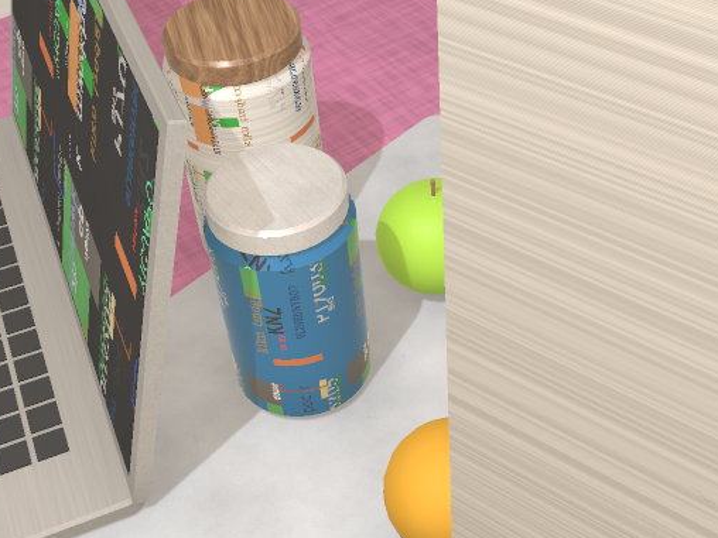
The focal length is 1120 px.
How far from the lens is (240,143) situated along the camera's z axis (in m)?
0.587

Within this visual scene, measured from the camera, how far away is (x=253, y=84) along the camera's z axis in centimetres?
56.9

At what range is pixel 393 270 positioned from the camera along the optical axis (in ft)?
2.022

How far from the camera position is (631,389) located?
30.1cm

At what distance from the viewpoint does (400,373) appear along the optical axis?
60.0 cm

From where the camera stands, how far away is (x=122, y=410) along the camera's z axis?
53.6cm

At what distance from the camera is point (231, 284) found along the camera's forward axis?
0.521 metres

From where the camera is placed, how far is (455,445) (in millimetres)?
377

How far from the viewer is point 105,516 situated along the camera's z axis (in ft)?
1.766
